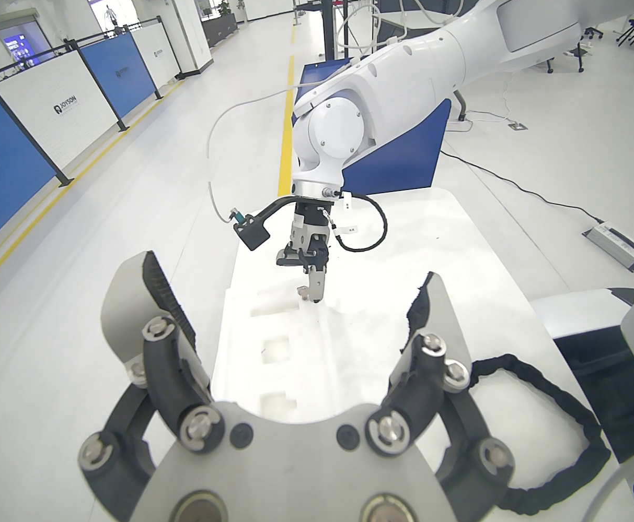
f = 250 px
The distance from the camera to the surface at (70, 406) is 98.1 centimetres.
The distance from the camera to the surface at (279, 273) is 58.7 centimetres.
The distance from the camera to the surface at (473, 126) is 220.9 centimetres.
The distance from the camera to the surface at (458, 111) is 242.7 centimetres.
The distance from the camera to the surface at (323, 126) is 31.3 centimetres.
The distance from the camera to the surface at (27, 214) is 217.1 centimetres.
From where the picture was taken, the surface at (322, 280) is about 40.8 centimetres away.
